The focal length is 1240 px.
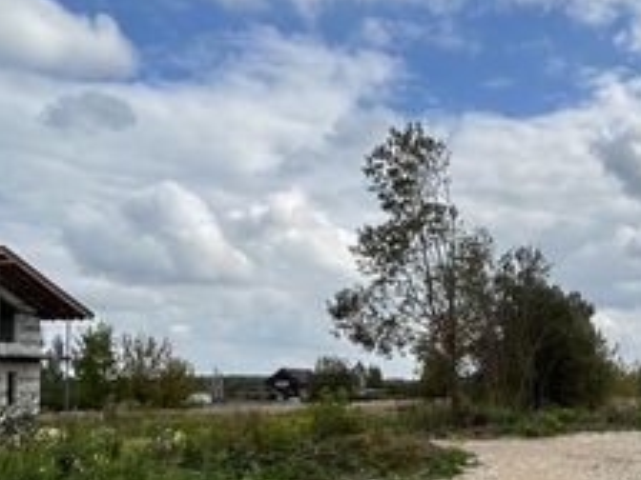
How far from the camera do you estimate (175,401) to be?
4165 centimetres

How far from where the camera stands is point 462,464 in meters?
19.5

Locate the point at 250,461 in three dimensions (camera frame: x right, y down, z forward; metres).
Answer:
(-0.94, 3.09, 17.68)

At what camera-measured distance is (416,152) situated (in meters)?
31.1

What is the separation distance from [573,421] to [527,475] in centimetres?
1219

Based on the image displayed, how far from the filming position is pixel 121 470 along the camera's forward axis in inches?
608

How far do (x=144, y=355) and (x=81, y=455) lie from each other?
26.0 metres

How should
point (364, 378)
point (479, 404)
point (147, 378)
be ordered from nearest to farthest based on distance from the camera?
point (479, 404) < point (147, 378) < point (364, 378)

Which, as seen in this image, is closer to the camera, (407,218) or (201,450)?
(201,450)

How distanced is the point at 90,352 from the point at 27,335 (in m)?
12.7

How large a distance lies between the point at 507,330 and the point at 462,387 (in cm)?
191

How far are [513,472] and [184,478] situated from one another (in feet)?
19.6

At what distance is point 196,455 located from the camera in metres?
17.8

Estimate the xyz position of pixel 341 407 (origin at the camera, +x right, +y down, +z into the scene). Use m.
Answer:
(0.42, 3.01, 22.56)

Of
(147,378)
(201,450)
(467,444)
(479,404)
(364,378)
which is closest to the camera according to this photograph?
(201,450)

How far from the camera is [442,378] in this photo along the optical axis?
32706 mm

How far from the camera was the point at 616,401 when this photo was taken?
3552cm

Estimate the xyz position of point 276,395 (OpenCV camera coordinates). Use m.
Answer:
(-2.07, 7.62, 61.78)

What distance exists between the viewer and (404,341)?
103ft

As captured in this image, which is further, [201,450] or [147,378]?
[147,378]

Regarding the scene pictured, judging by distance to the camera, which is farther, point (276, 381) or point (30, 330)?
point (276, 381)

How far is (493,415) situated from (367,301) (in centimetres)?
430

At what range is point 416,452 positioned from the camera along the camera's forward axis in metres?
19.3
